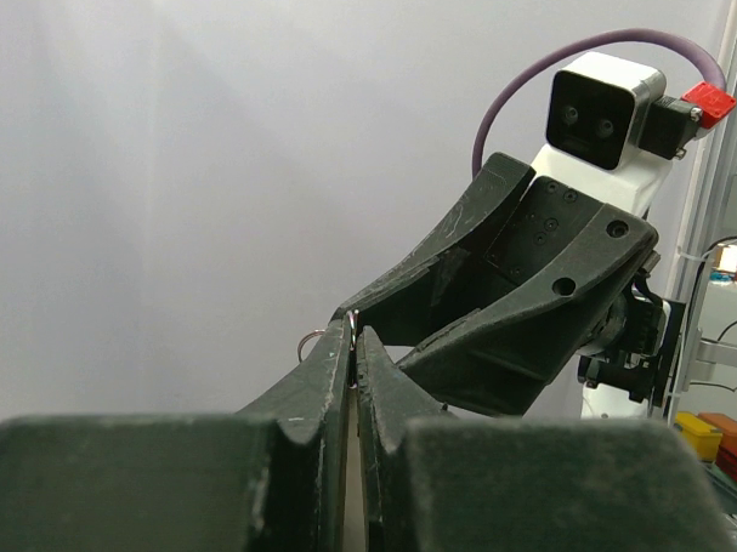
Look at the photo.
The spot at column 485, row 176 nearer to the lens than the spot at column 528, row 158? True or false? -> True
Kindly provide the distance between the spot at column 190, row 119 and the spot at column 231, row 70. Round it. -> 9 cm
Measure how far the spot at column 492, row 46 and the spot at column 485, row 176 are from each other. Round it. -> 53 cm
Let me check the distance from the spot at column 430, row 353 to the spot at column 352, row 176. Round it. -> 53 cm
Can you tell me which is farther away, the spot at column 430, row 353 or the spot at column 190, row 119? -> The spot at column 190, row 119
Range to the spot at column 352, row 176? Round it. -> 68 cm
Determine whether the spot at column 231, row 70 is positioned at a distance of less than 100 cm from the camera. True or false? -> True
